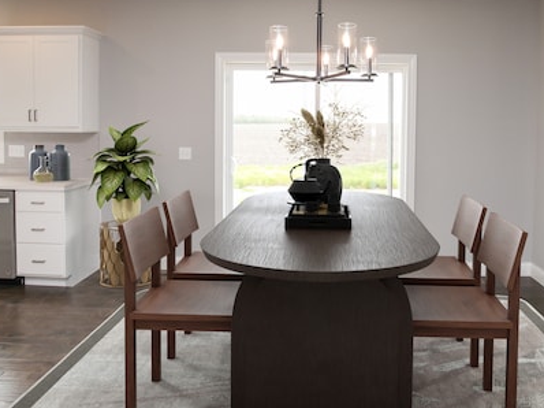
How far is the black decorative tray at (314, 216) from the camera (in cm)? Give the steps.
Endpoints: (285, 217), (351, 218)
Real span: about 31.9 cm
Span in pixels = sqrt((351 - 285)^2 + (218 - 217)^2) = 66 px
Focal length: about 480 px
Distance from the camera = focal length * real span / span in pixels = 480 * 31.9 / 66 = 232.0 cm
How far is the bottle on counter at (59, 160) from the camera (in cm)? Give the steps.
Endpoints: (58, 144), (60, 181)
Real span: about 32.1 cm
Span in pixels = sqrt((60 - 58)^2 + (181 - 144)^2) = 37 px
Distance from the camera = focal length * real span / span in pixels = 480 * 32.1 / 37 = 416.4 cm
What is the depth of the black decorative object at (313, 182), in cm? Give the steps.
Endpoints: (288, 189), (342, 189)
Real span: about 27.8 cm
Span in pixels = 342 - 288 = 54 px
Distance from the camera = focal length * real span / span in pixels = 480 * 27.8 / 54 = 247.1 cm
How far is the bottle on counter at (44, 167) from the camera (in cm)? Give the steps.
Endpoints: (44, 155), (44, 182)
Real span: about 23.1 cm
Span in pixels = 182 - 155 = 27 px
Distance from the camera = focal length * real span / span in pixels = 480 * 23.1 / 27 = 410.7 cm
